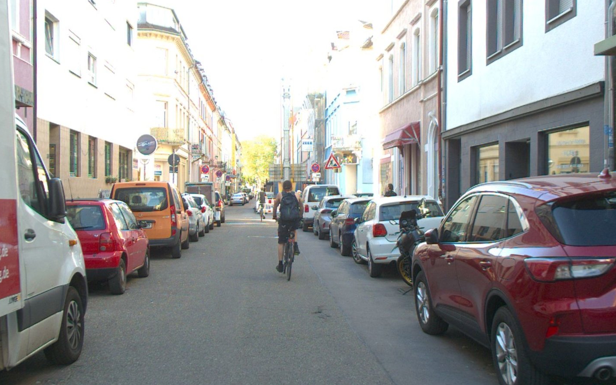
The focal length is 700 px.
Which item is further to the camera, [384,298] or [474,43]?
[474,43]

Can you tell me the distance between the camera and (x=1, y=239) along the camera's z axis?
4.47m

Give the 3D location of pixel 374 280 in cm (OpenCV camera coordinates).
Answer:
(123, 156, 1310)

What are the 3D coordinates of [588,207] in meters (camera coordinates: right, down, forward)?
(1.99, 0.10, 5.06)

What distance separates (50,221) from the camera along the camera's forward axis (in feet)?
19.5

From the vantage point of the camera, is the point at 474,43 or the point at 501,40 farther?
the point at 474,43

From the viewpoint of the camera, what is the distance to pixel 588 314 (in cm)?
457

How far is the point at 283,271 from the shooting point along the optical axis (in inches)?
517

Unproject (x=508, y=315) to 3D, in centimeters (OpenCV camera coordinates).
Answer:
(160, 94, 565)

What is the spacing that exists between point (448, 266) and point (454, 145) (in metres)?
15.1

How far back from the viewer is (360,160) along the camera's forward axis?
49.3 metres

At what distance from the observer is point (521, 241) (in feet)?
18.1

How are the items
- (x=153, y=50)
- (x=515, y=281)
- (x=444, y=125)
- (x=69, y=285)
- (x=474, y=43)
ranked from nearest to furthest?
1. (x=515, y=281)
2. (x=69, y=285)
3. (x=474, y=43)
4. (x=444, y=125)
5. (x=153, y=50)

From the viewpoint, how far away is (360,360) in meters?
6.73

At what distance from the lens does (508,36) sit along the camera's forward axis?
16.8 m

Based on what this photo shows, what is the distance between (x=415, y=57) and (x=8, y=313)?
78.7 feet

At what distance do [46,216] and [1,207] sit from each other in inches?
55.7

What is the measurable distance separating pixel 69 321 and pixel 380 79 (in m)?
29.5

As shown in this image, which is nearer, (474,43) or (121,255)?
(121,255)

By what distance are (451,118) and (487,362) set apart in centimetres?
1561

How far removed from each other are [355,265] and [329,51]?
46680 mm

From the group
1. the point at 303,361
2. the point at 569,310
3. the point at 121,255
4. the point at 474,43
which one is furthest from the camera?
the point at 474,43

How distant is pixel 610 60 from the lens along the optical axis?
1175cm
